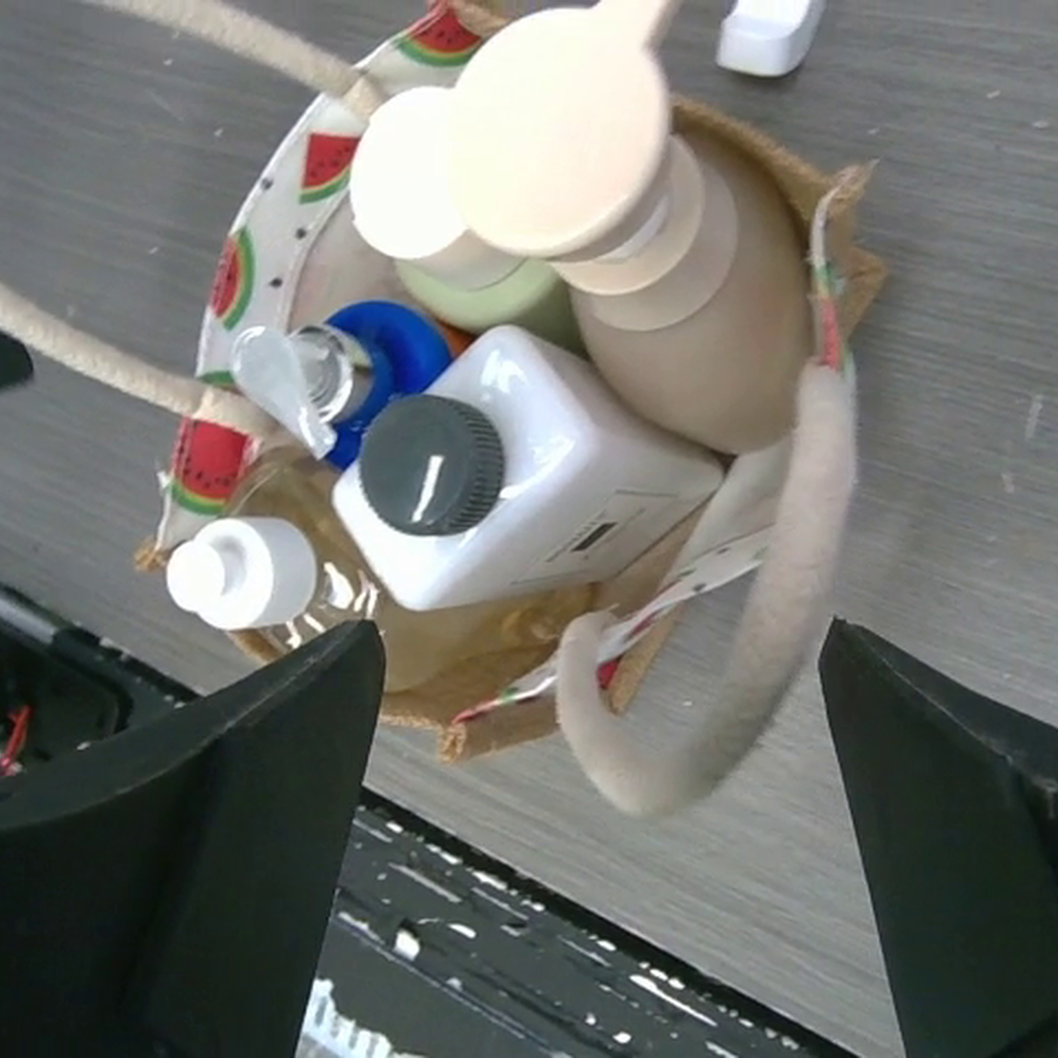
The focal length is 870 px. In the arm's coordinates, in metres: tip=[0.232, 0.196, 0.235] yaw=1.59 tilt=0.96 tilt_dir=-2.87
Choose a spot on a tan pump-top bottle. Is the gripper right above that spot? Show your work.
Tan pump-top bottle: at (671, 236)
Where the gripper would land: (792, 601)
Gap right in the picture: about 0.003 m
Gap up in the picture: about 0.085 m
Picture right, in the arm's axes = (cos(yaw), sin(yaw)) = (cos(1.59), sin(1.59)) = (-0.019, 1.000)
Picture up, in the arm's axes = (-sin(yaw), cos(yaw)) = (-1.000, -0.019)
Move = gap right * picture right + gap up * picture up = 0.003 * (-0.019, 1.000) + 0.085 * (-1.000, -0.019) = (-0.085, 0.001) m
Target = tip + move = (0.232, 0.196) + (-0.085, 0.001) = (0.147, 0.197) m
Distance to move = sqrt((-0.085)^2 + 0.001^2) = 0.085 m
Lined up (within 0.02 m)? 0.085 >= 0.02, so no
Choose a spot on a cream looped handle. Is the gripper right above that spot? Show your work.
Cream looped handle: at (646, 781)
Where the gripper would land: (792, 601)
Gap right in the picture: about 0.006 m (as if seen from straight overhead; perspective puts the point's pixel left of the landing spot)
Gap up in the picture: about -0.026 m
Picture right, in the arm's axes = (cos(yaw), sin(yaw)) = (cos(1.59), sin(1.59)) = (-0.019, 1.000)
Picture up, in the arm's axes = (-sin(yaw), cos(yaw)) = (-1.000, -0.019)
Move = gap right * picture right + gap up * picture up = 0.006 * (-0.019, 1.000) + (-0.026) * (-1.000, -0.019) = (0.026, 0.006) m
Target = tip + move = (0.232, 0.196) + (0.026, 0.006) = (0.258, 0.202) m
Distance to move = sqrt(0.026^2 + 0.006^2) = 0.027 m
Lined up (within 0.02 m)? 0.027 >= 0.02, so no
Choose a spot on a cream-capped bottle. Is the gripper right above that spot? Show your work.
Cream-capped bottle: at (479, 287)
Where the gripper would land: (792, 601)
Gap right in the picture: about -0.067 m
Gap up in the picture: about 0.094 m
Picture right, in the arm's axes = (cos(yaw), sin(yaw)) = (cos(1.59), sin(1.59)) = (-0.019, 1.000)
Picture up, in the arm's axes = (-sin(yaw), cos(yaw)) = (-1.000, -0.019)
Move = gap right * picture right + gap up * picture up = -0.067 * (-0.019, 1.000) + 0.094 * (-1.000, -0.019) = (-0.093, -0.069) m
Target = tip + move = (0.232, 0.196) + (-0.093, -0.069) = (0.139, 0.127) m
Distance to move = sqrt((-0.093)^2 + (-0.069)^2) = 0.116 m
Lined up (within 0.02 m)? 0.116 >= 0.02, so no
